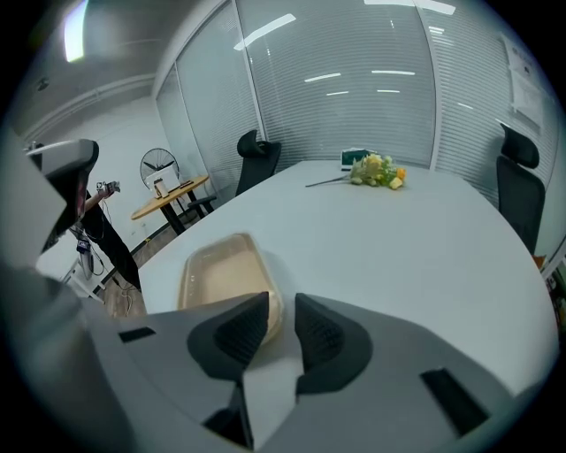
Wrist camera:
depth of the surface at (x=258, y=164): 863 millimeters
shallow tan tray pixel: (x=221, y=278)
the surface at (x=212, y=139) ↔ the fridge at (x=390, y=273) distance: Can't see any fridge
